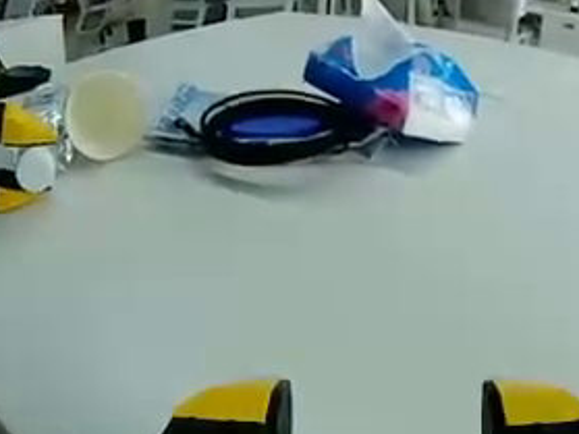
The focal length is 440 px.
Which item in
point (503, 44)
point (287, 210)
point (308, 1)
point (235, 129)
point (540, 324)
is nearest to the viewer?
point (540, 324)

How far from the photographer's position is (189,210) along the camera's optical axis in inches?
11.49

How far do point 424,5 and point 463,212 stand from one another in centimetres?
266.9

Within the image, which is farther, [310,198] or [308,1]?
[308,1]

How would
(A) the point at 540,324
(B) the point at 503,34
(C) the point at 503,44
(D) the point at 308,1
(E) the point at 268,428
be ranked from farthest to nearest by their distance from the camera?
(D) the point at 308,1 > (B) the point at 503,34 > (C) the point at 503,44 > (A) the point at 540,324 > (E) the point at 268,428

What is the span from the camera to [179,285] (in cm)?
23.0

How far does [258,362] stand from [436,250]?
0.415ft

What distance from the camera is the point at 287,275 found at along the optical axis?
0.235m

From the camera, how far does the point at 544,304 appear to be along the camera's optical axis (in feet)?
0.664

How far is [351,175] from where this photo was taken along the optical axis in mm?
331

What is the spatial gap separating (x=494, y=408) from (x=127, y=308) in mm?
183

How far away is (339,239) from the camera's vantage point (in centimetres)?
26.1

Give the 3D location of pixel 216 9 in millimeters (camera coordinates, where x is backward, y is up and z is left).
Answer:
(-3413, 1730, 676)

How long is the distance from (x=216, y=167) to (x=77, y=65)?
1.833 ft

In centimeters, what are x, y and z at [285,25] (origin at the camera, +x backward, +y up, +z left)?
(-99.2, 45.7, 2.2)

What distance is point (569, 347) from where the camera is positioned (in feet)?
0.575

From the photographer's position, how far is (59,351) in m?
0.188

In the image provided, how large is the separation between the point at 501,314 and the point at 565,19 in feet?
10.740

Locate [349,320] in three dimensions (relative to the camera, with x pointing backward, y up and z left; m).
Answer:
(-0.206, -0.050, -0.028)

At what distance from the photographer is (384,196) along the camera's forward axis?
0.304 m

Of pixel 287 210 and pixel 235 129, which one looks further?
pixel 235 129

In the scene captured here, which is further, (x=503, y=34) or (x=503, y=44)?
(x=503, y=34)

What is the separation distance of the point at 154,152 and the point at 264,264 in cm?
18.6
